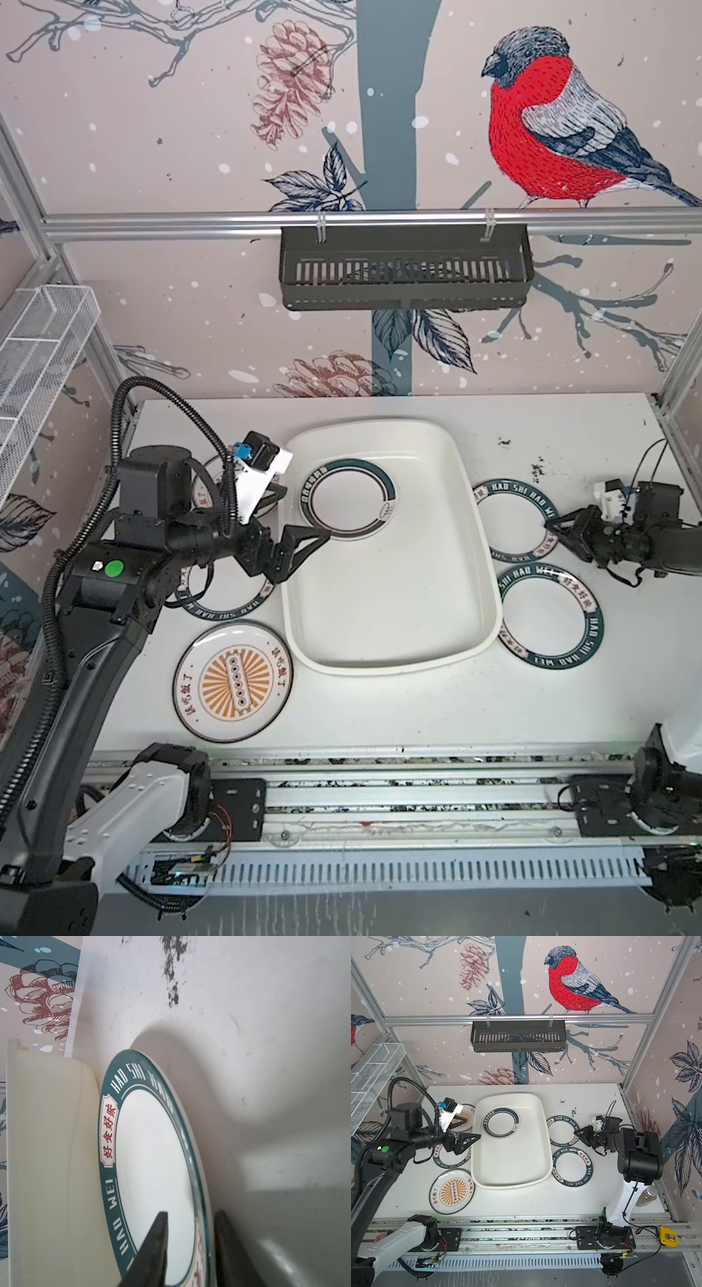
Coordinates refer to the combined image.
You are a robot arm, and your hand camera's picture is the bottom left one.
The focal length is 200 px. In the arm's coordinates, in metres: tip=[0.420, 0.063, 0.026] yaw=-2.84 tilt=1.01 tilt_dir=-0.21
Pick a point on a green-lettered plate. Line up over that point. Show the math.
Green-lettered plate: pixel (152, 1154)
Going straight down, the gripper lands at: (197, 1217)
Error right in the picture ≈ -0.055 m
Error up in the picture ≈ 0.018 m
Picture right, in the arm's axes = (cos(yaw), sin(yaw)) = (cos(-2.84), sin(-2.84)) = (-0.955, -0.297)
Picture up, in the arm's axes = (-sin(yaw), cos(yaw)) = (0.297, -0.955)
Move = error right * picture right + error up * picture up = -0.055 * (-0.955, -0.297) + 0.018 * (0.297, -0.955) = (0.058, -0.001) m
New position = tip + move = (0.420, 0.063) + (0.058, -0.001) = (0.478, 0.062) m
Length of the move = sqrt(0.058^2 + (-0.001)^2) = 0.058 m
Lined up to begin with (within 0.02 m)? 0.058 >= 0.02, so no
